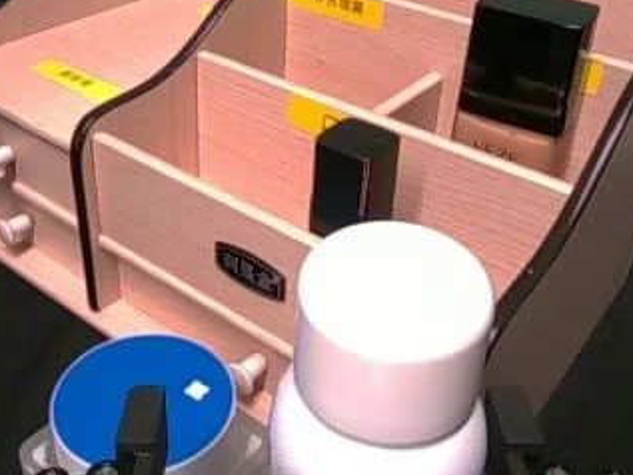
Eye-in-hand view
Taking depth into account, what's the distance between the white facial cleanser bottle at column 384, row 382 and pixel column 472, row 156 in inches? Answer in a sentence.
I'd say 5.5 inches.
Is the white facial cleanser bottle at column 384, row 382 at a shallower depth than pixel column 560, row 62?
yes
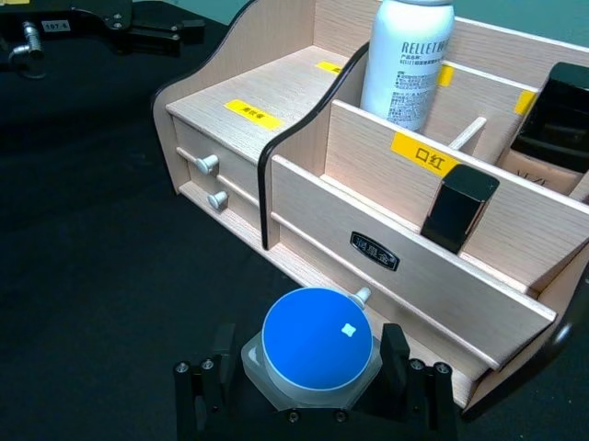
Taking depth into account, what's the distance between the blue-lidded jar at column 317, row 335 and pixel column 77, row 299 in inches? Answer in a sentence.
I'd say 6.9 inches.
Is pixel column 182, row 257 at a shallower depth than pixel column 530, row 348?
no
